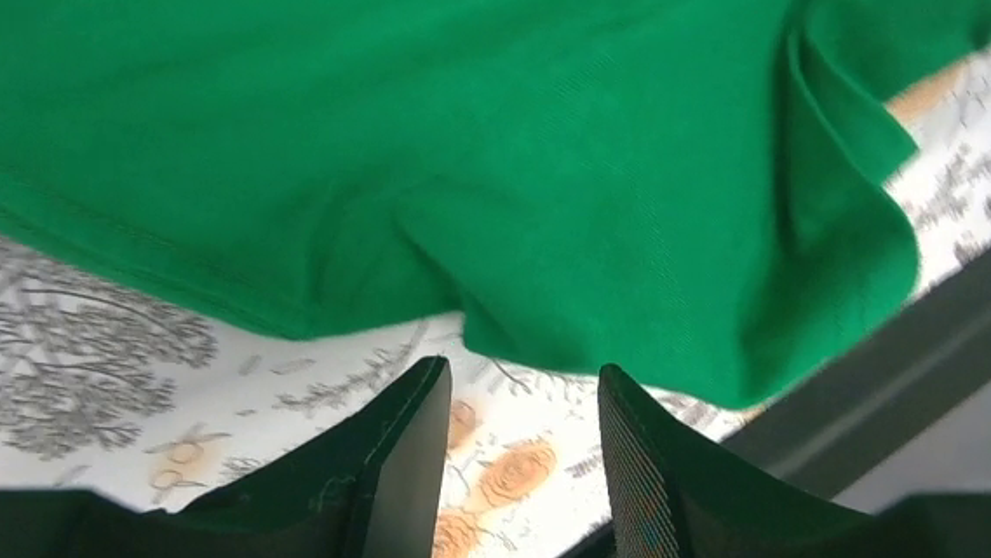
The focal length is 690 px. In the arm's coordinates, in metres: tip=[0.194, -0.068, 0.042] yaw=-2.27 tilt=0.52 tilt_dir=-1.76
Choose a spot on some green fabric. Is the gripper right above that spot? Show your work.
Green fabric: pixel (563, 103)
Where the gripper would land: (511, 365)
Gap right in the image ≈ 0.017 m
Gap up in the image ≈ 0.052 m
Image right, in the arm's axes = (cos(yaw), sin(yaw)) = (cos(-2.27), sin(-2.27)) = (-0.644, -0.765)
Image up, in the arm's axes = (-sin(yaw), cos(yaw)) = (0.765, -0.644)
Move = gap right × image right + gap up × image up = 0.017 × (-0.644, -0.765) + 0.052 × (0.765, -0.644) = (0.029, -0.046) m
Target = tip + move = (0.194, -0.068) + (0.029, -0.046) = (0.223, -0.114) m
Distance to move = √(0.029² + (-0.046)²) = 0.054 m
Lined up (within 0.02 m)? 0.054 ≥ 0.02, so no
